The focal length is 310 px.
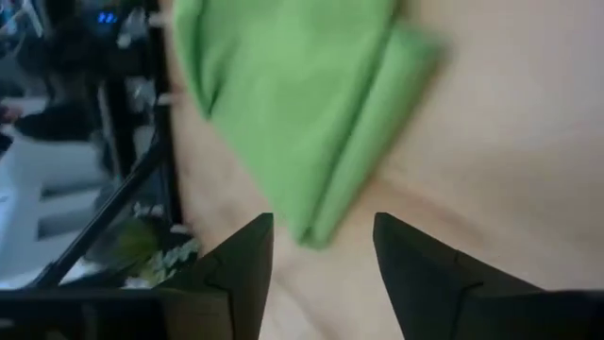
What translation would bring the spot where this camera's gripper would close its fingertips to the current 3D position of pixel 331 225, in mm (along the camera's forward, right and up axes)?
(73, 8, -13)

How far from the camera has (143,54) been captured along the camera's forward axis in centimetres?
44.1

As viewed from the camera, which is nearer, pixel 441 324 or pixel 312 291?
pixel 441 324

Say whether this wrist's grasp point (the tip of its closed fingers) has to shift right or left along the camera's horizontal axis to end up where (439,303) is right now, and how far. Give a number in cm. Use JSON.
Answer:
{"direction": "right", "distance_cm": 2.0}

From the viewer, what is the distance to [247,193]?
0.963ft

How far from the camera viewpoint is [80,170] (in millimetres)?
4577

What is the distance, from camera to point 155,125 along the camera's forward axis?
1.588ft

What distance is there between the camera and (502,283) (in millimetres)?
61

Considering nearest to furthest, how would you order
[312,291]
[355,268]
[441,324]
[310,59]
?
[441,324] < [310,59] < [355,268] < [312,291]

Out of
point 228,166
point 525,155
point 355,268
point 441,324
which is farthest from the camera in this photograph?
point 228,166

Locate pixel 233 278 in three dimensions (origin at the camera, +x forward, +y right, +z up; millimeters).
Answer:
(62, -14, -22)

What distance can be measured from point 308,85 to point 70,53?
391mm

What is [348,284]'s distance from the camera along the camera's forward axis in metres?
0.19

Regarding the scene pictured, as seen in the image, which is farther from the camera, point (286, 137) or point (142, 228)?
point (142, 228)

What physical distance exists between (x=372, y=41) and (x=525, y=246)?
9.5 cm

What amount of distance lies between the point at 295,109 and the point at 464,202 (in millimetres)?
99

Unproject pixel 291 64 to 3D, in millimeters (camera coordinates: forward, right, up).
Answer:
(172, -5, 60)

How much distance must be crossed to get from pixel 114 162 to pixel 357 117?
2.930 ft

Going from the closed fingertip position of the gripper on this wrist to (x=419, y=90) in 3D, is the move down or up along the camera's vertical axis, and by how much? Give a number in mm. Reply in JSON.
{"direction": "up", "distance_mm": 52}

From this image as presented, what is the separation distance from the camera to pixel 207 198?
1.334 feet

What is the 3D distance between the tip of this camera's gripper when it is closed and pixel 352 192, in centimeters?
5.7

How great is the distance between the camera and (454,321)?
0.06m

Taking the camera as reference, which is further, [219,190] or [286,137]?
[219,190]

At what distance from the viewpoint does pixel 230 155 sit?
310 mm

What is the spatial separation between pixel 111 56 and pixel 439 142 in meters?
0.46

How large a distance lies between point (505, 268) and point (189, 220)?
1.579 feet

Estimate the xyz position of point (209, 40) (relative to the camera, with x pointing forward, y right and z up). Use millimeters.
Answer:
(232, -69, 100)
